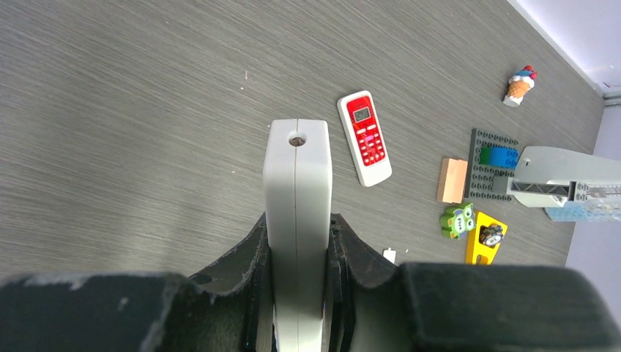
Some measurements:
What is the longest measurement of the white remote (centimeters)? About 13.2 centimetres
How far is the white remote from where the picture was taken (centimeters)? About 44.3 centimetres
